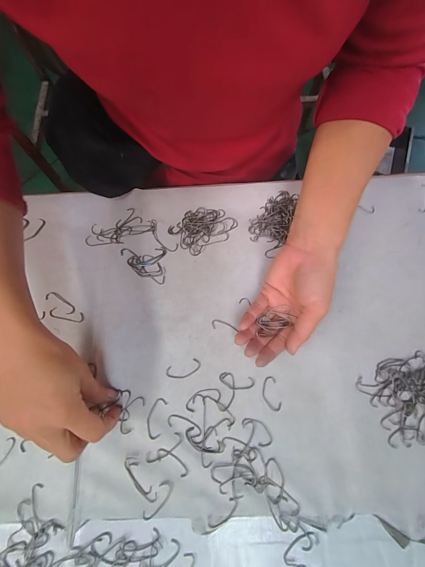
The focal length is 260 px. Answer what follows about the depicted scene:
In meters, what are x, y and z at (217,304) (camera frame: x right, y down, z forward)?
(0.006, 0.026, 0.311)

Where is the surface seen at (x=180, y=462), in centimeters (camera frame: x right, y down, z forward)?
(-3.2, 18.0, 25.9)

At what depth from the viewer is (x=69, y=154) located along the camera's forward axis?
1.068 ft

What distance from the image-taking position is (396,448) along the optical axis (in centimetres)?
26.3

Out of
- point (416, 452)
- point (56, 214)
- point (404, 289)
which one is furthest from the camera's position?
point (56, 214)

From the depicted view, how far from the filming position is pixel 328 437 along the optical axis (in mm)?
269

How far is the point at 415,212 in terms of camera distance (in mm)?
348

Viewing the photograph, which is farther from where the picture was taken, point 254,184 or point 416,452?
point 254,184

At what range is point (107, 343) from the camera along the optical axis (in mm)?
298

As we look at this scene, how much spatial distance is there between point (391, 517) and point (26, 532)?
1.134ft

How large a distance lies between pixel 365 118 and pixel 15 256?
0.359 m

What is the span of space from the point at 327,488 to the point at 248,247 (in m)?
0.270

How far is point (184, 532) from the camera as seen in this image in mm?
244

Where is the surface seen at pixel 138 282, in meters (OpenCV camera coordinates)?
(-0.092, -0.002, 0.320)

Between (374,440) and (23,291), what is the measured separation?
1.213 ft

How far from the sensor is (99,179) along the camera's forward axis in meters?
0.341

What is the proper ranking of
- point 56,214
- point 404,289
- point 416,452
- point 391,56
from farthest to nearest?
point 56,214 → point 404,289 → point 416,452 → point 391,56

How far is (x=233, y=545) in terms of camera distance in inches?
9.43

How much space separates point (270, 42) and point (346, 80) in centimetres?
14.9

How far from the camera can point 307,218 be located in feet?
0.849

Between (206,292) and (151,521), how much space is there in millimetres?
233

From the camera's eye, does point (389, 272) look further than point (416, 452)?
Yes

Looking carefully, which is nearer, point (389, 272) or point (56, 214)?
point (389, 272)
